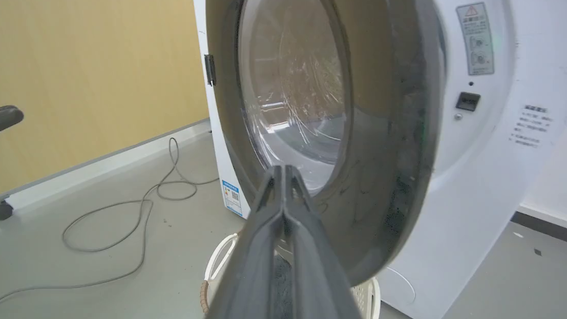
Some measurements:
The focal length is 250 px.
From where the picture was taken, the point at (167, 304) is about 22.5 in away.
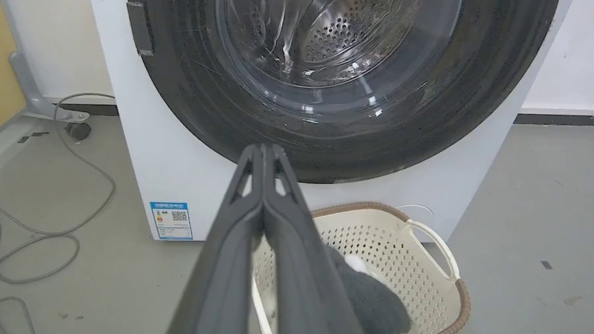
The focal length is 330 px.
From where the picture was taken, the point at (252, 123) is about 18.3 in away.
